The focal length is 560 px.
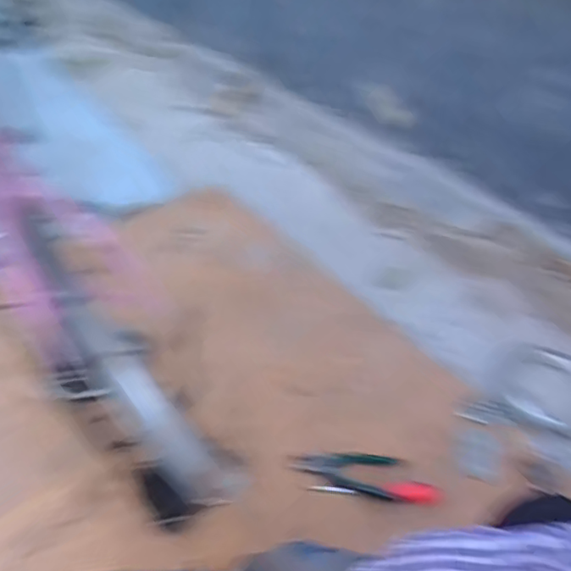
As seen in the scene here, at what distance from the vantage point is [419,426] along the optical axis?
1.036m

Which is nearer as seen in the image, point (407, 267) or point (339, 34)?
point (407, 267)

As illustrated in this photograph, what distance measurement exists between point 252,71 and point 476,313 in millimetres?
1166

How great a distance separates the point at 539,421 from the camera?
42.47 inches

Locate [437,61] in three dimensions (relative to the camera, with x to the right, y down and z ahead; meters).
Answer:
(0.381, -0.561, 1.396)

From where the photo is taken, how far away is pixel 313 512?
38.81 inches

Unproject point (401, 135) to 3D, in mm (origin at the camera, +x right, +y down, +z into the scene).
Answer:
(345, -443, 1650)

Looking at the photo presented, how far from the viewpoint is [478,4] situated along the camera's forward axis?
1.201 meters

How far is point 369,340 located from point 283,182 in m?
0.673

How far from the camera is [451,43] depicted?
4.364 feet

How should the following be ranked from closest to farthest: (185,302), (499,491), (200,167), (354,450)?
(499,491), (354,450), (185,302), (200,167)

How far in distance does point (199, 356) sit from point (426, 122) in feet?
3.065

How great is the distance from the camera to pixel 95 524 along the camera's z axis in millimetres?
939

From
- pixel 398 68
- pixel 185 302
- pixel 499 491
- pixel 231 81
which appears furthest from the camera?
pixel 231 81

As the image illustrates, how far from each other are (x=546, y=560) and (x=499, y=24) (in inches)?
44.67

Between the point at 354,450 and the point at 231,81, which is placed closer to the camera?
the point at 354,450

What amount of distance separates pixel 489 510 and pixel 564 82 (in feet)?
2.775

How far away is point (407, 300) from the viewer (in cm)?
126.8

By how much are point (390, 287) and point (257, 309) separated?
0.335 m

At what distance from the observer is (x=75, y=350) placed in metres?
0.834

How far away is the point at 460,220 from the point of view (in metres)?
1.583

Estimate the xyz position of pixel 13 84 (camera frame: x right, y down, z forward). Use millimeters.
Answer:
(-1036, -766, 2121)

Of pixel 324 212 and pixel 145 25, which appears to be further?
pixel 145 25
